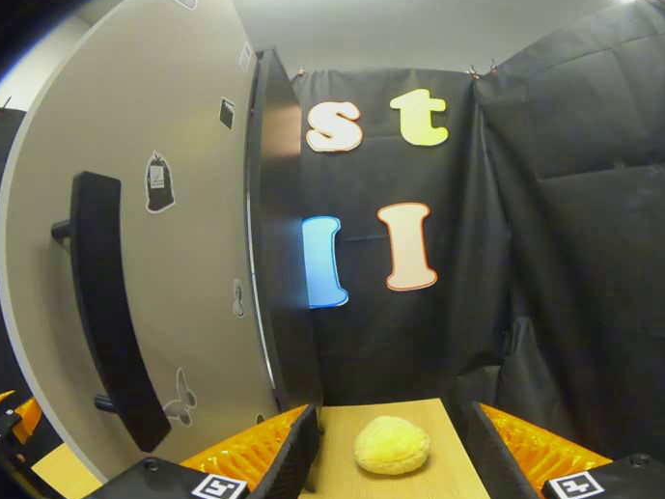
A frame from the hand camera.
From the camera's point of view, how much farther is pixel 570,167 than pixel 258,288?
14.5 centimeters.

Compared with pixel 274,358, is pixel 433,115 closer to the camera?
No.

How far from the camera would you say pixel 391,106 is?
99.4 centimeters.

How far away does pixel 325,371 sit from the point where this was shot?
90.6 centimeters.

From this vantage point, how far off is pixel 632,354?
35.7 centimeters.

